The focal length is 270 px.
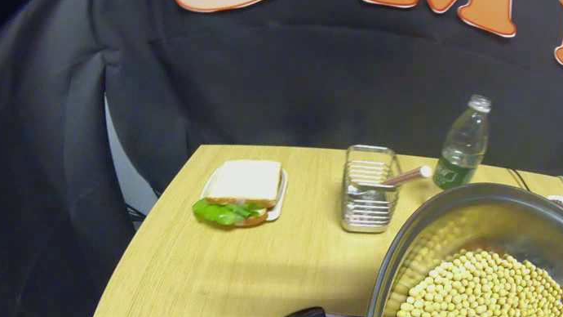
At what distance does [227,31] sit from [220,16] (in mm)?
40

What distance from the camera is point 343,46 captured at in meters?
0.45

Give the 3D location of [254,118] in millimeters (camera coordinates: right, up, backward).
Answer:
(-59, 101, -564)

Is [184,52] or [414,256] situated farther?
[184,52]

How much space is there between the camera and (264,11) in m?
0.42

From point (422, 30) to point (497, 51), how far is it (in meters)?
0.19

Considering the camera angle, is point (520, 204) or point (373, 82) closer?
point (520, 204)

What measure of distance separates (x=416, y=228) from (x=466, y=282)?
0.278 ft

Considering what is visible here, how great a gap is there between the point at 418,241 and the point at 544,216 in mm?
136

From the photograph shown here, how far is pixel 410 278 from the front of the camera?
0.14m

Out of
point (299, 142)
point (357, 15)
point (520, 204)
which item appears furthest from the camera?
point (299, 142)

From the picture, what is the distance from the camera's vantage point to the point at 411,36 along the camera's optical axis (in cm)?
41.6

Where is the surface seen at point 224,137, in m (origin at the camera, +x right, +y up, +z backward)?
(-0.133, 0.058, -0.604)

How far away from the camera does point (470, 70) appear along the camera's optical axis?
430mm

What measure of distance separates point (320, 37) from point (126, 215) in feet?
1.99

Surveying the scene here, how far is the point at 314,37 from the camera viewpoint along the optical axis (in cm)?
44.8

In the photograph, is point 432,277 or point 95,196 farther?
point 95,196

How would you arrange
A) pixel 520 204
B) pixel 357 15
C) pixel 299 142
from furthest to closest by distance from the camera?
pixel 299 142 > pixel 357 15 > pixel 520 204

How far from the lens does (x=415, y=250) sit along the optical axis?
0.454 ft

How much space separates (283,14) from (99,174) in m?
0.50

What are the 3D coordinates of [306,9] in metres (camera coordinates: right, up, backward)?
(0.031, 0.319, -0.412)

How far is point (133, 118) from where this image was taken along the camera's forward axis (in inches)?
22.40

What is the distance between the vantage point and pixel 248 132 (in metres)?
0.59
